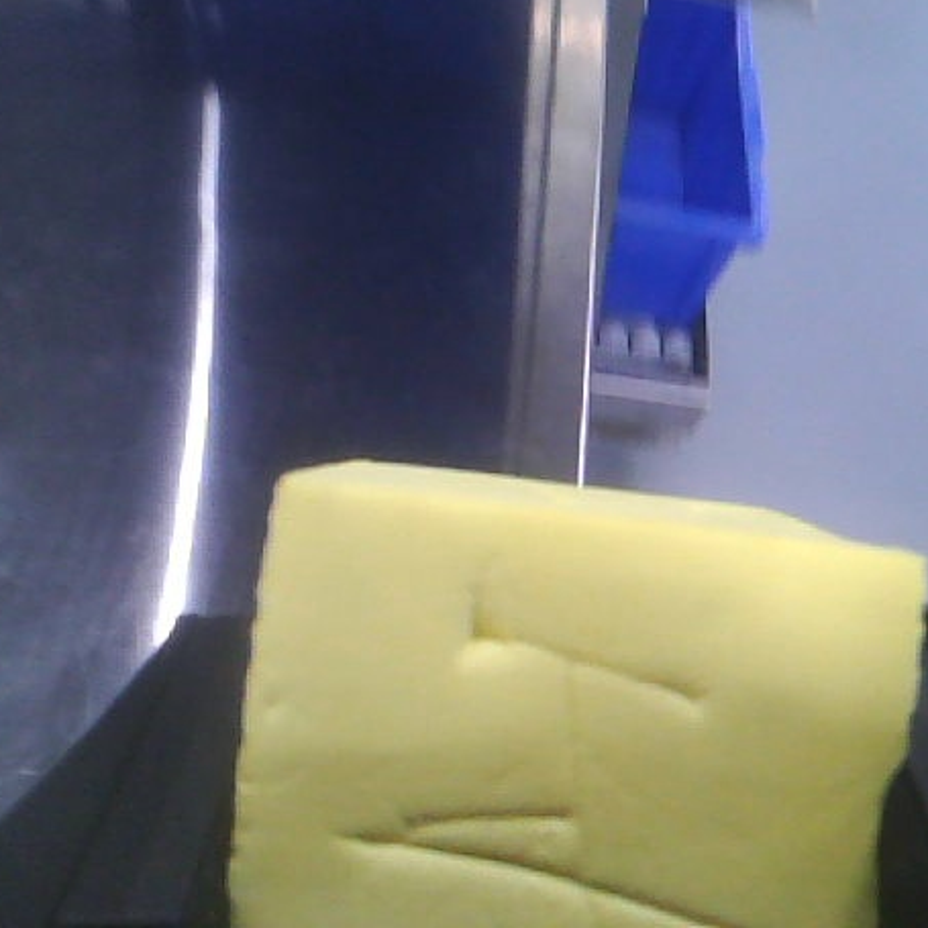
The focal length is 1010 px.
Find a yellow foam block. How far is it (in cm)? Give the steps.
Position in the image: (545, 704)
Opposite edges: (249, 689), (900, 754)
Size in the image = √((900 − 249)² + (754 − 689)²) = 654 px
True size ≈ 5.3 cm
Depth = focal length × true size ÷ size in the image = 1010 × 5.3 ÷ 654 = 8.2 cm
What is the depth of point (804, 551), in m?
0.083
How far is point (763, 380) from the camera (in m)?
1.305
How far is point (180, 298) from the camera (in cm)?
36.4
